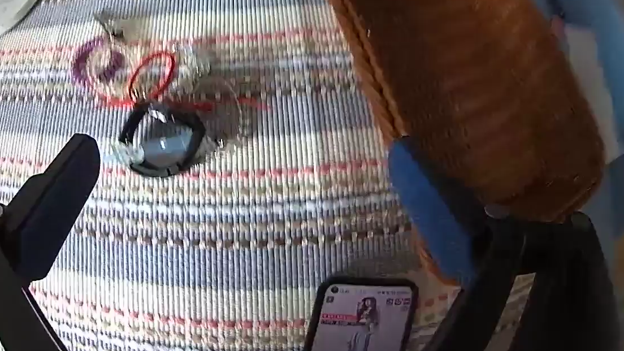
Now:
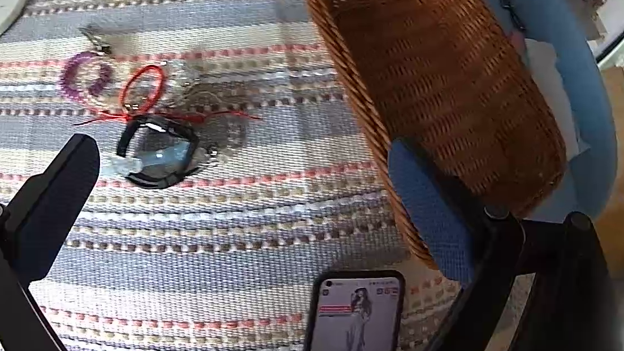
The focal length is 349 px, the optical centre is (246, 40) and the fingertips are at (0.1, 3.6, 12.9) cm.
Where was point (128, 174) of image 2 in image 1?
[130, 164]
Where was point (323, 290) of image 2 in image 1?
[327, 296]
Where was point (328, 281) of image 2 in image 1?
[333, 287]
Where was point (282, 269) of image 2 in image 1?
[287, 270]
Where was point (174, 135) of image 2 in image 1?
[179, 123]
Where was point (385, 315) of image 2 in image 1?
[393, 328]
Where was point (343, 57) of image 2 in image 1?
[360, 42]
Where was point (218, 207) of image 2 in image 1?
[223, 201]
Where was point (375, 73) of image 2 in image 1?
[397, 60]
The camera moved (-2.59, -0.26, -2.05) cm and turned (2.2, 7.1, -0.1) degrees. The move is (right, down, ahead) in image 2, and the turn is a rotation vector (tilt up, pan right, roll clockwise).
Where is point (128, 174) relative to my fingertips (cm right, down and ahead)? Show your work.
Same point in image 1: (130, 164)
Lens distortion: large, but it has little effect on this depth
Corrected for the turn = (130, 164) rotated by (-2.2, -7.1, 0.1) degrees = (77, 186)
Shift in x = 77 - 128 = -51 px
Pixels from centre = 77 - 246 = -169 px
Depth = (focal length * move right - pixels from centre * move ahead) / shift = (349 * (-2.59) - (-169) * (-2.05)) / (-51) = (-903.91 - 346.45) / (-51) = -1250.36 / (-51) = 24.5 cm
Right of the camera: about -9.1 cm
Down from the camera: about 10.5 cm
From the fingertips = (right, down, depth) - fingertips = (-9.1, 10.5, 24.5) - (0.1, 3.6, 12.9) = (-9.2, 6.9, 11.6) cm
Between the fingers? no
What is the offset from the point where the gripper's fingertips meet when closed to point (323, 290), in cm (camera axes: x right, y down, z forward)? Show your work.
Same point in image 1: (327, 296)
Lens distortion: large, but it has little effect on this depth
Corrected for the turn = (327, 296) rotated by (-2.2, -7.1, 0.1) degrees = (284, 312)
Shift in x = 284 - 323 = -39 px
Pixels from centre = 284 - 246 = 38 px
Depth = (focal length * move right - pixels from centre * move ahead) / shift = (349 * (-2.59) - 38 * (-2.05)) / (-39) = (-903.91 - (-77.9)) / (-39) = -826.01 / (-39) = 21.2 cm
Right of the camera: about 5.9 cm
Down from the camera: about 19.2 cm
From the fingertips = (right, down, depth) - fingertips = (5.9, 19.2, 21.2) - (0.1, 3.6, 12.9) = (5.8, 15.6, 8.3) cm
Between the fingers? no
